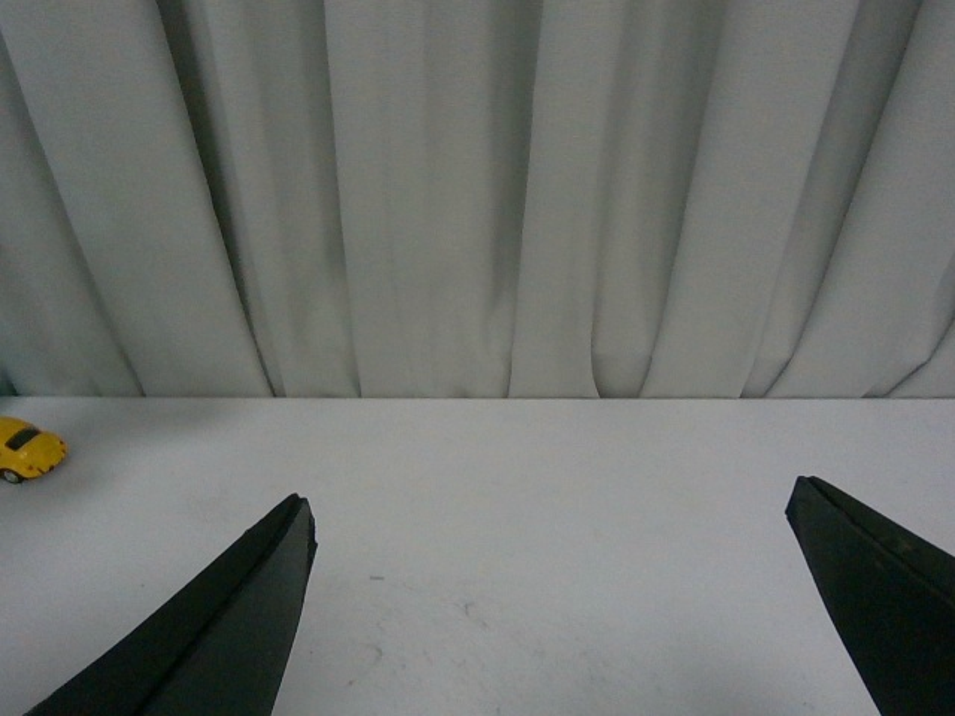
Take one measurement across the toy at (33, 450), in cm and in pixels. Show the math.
Physical span ≈ 4.3 cm
Edge pixels: (33, 425), (33, 478)
Span in the image = 478 - 425 = 53 px
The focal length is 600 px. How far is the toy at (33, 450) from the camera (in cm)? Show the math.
Distance from the camera = focal length * physical span / span in the image = 600 * 4.3 / 53 = 48.7 cm
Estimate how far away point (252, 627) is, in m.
0.08
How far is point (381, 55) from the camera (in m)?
0.39
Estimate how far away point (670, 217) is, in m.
0.46
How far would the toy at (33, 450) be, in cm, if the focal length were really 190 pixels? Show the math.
Distance from the camera = focal length * physical span / span in the image = 190 * 4.3 / 53 = 15.4 cm
